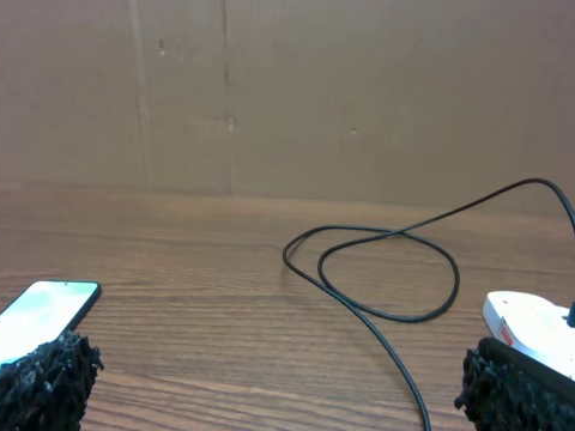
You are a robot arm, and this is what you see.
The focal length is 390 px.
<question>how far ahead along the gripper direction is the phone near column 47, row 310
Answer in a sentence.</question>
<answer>Along the gripper's pointing direction, the phone near column 47, row 310 lies ahead of the fingertips by 22.3 cm.</answer>
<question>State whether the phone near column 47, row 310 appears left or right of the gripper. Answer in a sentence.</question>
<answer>With the gripper as reference, the phone near column 47, row 310 sits to the left.</answer>
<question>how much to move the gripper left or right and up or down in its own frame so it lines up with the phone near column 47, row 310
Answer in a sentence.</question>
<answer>It's 22.9 cm left and 16.6 cm down in the gripper's frame.</answer>
